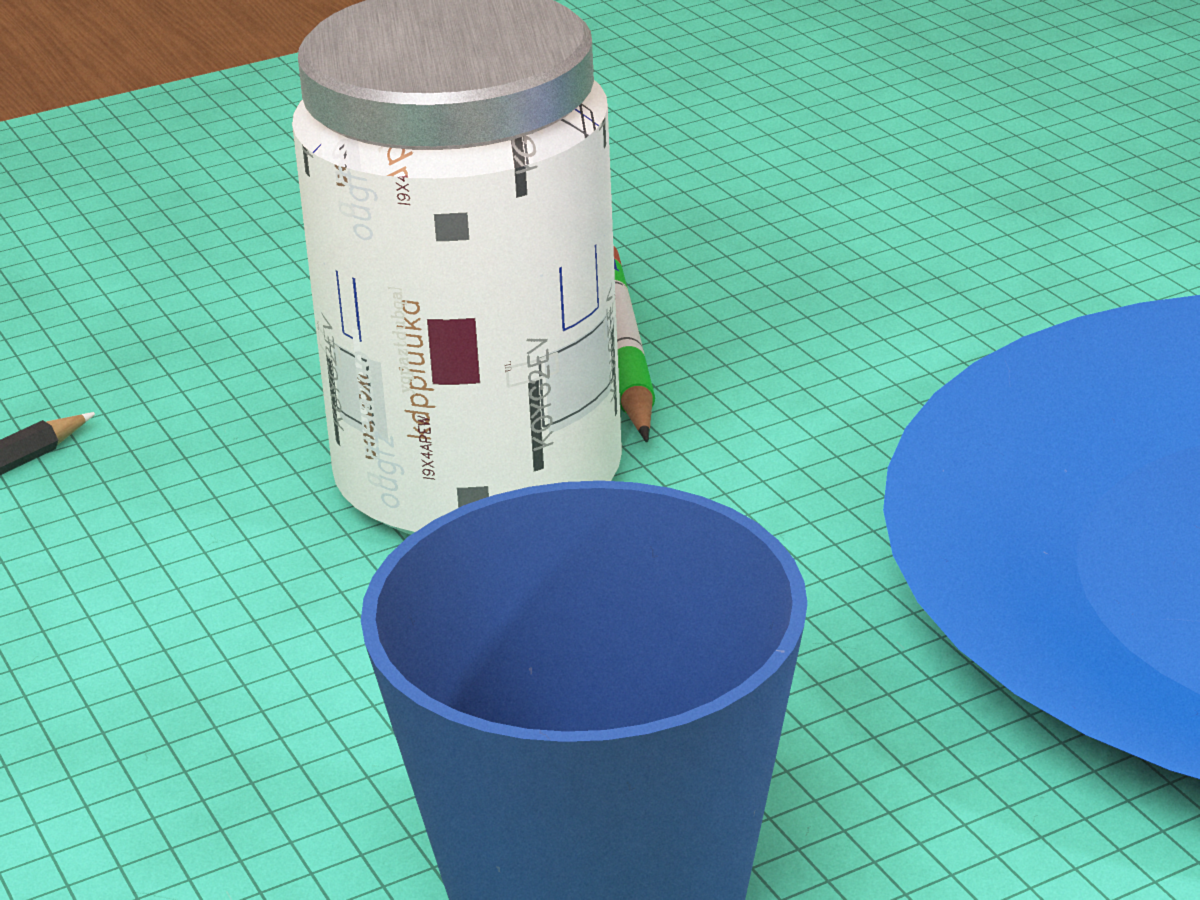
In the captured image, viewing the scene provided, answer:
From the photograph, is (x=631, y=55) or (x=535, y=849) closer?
(x=535, y=849)

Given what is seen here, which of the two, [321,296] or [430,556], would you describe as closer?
[430,556]

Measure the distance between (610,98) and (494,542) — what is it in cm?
40.7

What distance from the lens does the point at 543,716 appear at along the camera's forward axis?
539 millimetres

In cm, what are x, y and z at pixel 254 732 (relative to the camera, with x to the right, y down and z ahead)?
(-8.4, 6.8, 58.3)

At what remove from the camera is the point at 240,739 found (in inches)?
22.88

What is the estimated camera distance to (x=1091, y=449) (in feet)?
2.172

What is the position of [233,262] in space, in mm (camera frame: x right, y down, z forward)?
(-121, -62, 795)

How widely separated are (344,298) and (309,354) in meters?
0.127

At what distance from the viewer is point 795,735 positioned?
1.884 ft

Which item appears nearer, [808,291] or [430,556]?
[430,556]

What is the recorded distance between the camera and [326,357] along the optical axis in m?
0.639

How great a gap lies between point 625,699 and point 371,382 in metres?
0.130

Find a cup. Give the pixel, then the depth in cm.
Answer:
(588,655), 53.6 cm

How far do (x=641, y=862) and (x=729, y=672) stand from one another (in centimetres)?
6.1

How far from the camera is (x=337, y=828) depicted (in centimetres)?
55.2

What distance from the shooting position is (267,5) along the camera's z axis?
9.662 ft

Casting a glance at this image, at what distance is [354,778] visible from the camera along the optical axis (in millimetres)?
567
